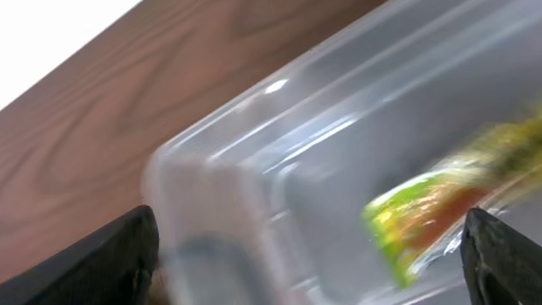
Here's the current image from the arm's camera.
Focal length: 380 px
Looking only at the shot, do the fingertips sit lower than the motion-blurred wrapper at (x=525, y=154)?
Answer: Yes.
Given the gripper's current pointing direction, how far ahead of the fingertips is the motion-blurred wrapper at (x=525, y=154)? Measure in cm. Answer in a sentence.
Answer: The motion-blurred wrapper at (x=525, y=154) is 10.8 centimetres ahead.
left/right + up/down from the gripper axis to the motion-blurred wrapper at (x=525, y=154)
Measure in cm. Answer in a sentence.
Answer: Shift 12.2 centimetres to the right and 4.2 centimetres down.
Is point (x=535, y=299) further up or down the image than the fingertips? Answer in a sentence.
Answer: Point (x=535, y=299) is further down in the image.
